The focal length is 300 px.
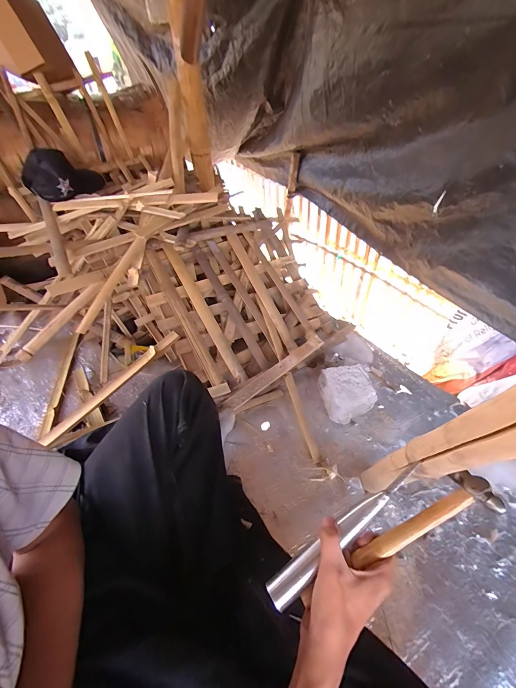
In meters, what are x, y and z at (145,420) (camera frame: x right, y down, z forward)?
(-0.196, 0.133, 0.529)

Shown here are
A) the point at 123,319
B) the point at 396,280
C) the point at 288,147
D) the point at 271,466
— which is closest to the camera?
the point at 271,466

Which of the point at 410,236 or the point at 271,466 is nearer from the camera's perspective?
the point at 271,466

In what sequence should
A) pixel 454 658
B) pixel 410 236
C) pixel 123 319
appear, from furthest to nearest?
1. pixel 410 236
2. pixel 123 319
3. pixel 454 658

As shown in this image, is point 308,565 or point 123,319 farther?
point 123,319

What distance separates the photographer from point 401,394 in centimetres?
82.0

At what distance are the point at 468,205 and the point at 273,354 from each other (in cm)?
84.5

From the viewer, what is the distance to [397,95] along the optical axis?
3.615 feet

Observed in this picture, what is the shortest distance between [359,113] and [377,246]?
56.4 cm

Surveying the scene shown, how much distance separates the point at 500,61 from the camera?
82.2cm

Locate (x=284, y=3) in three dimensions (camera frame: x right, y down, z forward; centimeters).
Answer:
(10.9, -139.2, 123.3)

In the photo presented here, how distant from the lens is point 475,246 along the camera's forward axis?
1.03 m

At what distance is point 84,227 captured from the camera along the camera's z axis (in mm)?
911

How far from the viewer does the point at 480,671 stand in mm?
443

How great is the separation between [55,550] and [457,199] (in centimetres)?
133.2

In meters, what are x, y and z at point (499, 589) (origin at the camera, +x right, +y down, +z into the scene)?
(0.414, 0.422, 0.518)

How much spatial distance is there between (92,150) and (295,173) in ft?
3.92

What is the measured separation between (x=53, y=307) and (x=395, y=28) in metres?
1.37

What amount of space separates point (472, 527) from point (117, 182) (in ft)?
4.58

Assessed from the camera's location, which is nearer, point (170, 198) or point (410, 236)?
point (170, 198)

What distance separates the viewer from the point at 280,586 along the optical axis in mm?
346

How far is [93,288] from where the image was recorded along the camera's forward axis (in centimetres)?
80.6

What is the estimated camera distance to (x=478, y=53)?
84.7 centimetres
